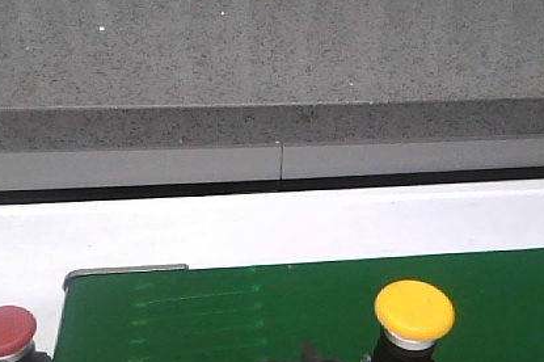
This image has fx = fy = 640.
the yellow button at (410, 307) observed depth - 31 centimeters.
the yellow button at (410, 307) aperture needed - 4 centimeters.
